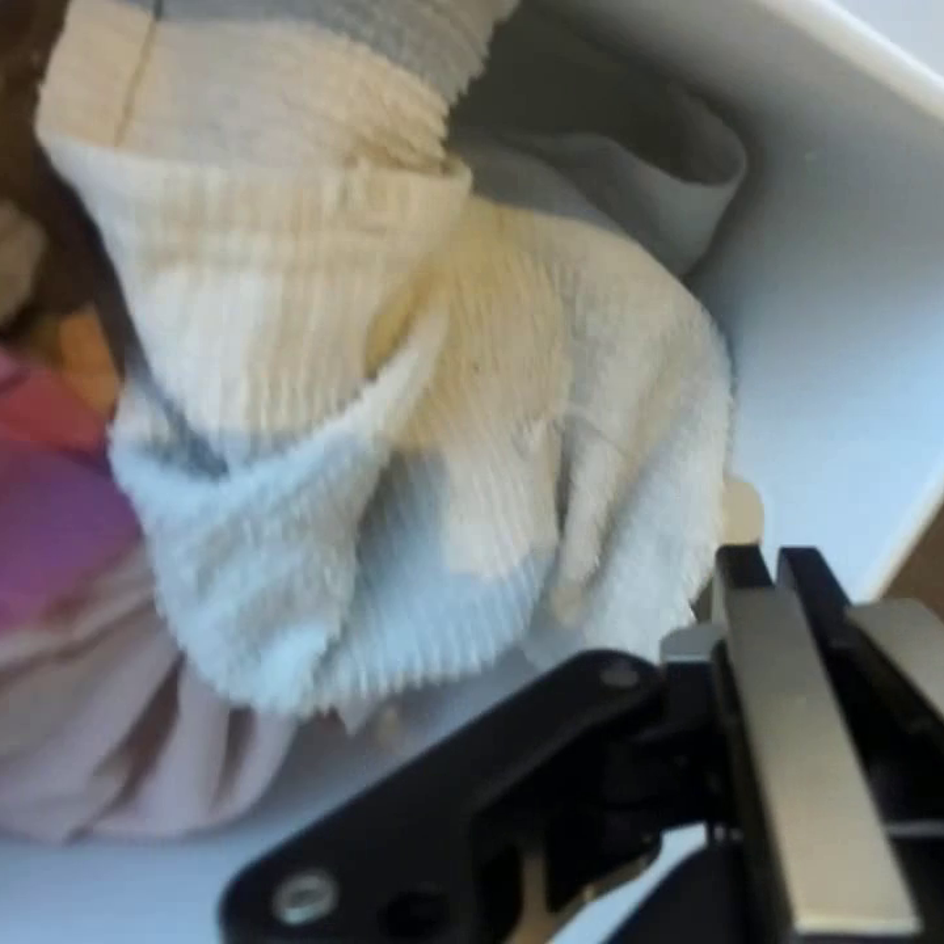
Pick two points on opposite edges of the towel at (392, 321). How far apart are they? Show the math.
Real size ≈ 13.8 cm
Edges: (126, 381), (660, 261)
Size in pixels = √((660 − 126)² + (381 − 261)²) = 547 px
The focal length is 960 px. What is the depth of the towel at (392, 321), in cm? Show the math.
Depth = focal length × real size ÷ size in pixels = 960 × 13.8 ÷ 547 = 24.2 cm
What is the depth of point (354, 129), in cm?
19.4
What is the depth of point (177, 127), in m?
0.187
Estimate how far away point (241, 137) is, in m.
0.188
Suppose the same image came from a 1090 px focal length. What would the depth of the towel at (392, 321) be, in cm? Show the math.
Depth = focal length × real size ÷ size in pixels = 1090 × 13.8 ÷ 547 = 27.5 cm
